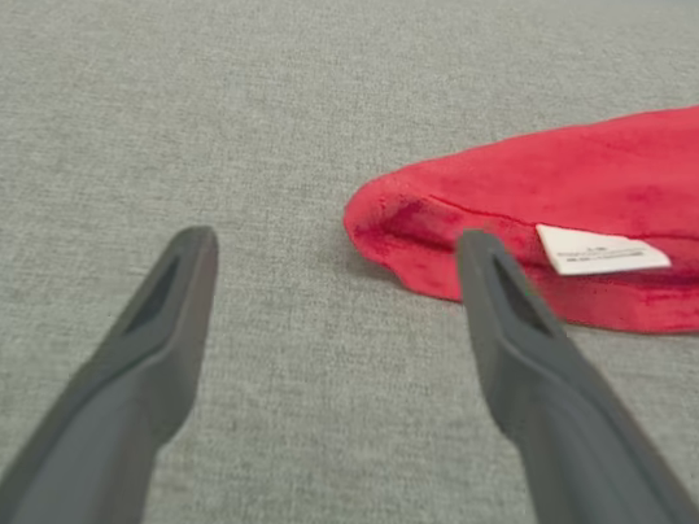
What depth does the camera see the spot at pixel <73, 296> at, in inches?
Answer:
Roughly 6.6 inches
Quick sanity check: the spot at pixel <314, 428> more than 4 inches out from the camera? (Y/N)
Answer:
Y
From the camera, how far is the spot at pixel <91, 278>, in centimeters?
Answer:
Roughly 17.0 centimeters
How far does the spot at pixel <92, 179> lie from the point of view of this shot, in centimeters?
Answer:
Roughly 19.5 centimeters
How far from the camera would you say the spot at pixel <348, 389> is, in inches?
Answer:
Roughly 6.2 inches
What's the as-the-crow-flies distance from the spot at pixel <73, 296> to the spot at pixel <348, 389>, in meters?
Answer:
Roughly 0.075 meters
